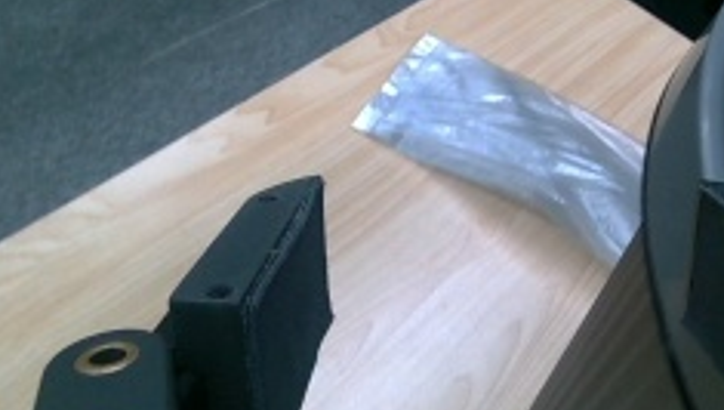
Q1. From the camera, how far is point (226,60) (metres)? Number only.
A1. 1.418

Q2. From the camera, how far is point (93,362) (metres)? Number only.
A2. 0.073

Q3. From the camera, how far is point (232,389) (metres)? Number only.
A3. 0.075

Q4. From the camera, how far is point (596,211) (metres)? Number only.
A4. 0.416

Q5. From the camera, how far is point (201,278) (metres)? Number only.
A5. 0.078

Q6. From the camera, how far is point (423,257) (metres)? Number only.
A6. 0.431

